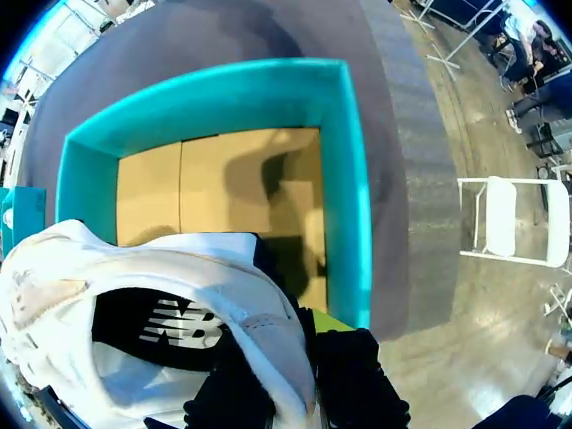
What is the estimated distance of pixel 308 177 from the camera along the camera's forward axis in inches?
11.15

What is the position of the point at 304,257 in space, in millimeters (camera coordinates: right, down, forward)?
(25, 57, 278)

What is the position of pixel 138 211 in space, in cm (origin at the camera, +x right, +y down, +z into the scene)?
(-24.2, -0.9, 28.6)

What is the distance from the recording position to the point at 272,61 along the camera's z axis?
0.15 meters

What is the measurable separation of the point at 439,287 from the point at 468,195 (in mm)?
1299

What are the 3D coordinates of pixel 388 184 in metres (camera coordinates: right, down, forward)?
(0.151, -0.047, 0.287)

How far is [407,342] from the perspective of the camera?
103.0 cm

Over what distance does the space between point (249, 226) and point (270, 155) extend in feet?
0.33

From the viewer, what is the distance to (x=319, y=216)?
0.918ft

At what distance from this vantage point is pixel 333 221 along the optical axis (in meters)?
0.23

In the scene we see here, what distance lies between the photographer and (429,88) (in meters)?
0.29

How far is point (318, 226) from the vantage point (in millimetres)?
279

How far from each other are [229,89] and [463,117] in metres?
1.80

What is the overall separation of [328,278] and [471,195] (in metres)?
1.49

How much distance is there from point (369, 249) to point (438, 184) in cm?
25.1

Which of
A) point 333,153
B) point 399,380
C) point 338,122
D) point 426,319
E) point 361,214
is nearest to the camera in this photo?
point 361,214

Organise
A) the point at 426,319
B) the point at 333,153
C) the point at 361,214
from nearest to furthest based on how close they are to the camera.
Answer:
1. the point at 361,214
2. the point at 333,153
3. the point at 426,319

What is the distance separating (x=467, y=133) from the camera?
3.518 ft

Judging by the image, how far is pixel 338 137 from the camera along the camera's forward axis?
18.9 centimetres

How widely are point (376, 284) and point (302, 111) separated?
0.854 ft

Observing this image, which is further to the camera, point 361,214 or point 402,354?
point 402,354

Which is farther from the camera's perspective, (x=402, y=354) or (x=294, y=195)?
(x=402, y=354)

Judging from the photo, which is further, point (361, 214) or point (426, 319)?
point (426, 319)
